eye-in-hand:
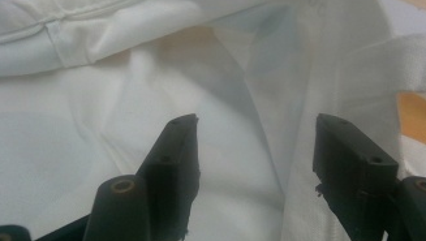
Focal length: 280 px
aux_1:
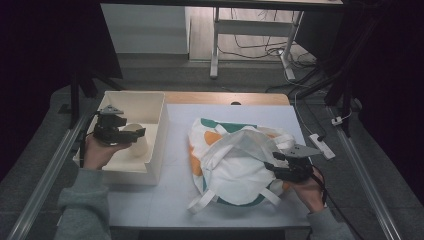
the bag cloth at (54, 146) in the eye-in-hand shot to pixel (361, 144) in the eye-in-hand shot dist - 197 millimeters.
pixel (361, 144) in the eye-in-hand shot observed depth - 75 millimeters.
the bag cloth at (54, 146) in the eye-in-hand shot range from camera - 202 millimeters.
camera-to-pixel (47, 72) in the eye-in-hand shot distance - 243 millimeters.
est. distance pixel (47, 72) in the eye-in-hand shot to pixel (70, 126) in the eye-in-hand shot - 65 millimeters.
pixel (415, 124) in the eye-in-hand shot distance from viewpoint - 196 millimeters.
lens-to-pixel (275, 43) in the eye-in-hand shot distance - 194 millimeters.
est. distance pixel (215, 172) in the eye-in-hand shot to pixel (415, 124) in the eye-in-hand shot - 150 millimeters.
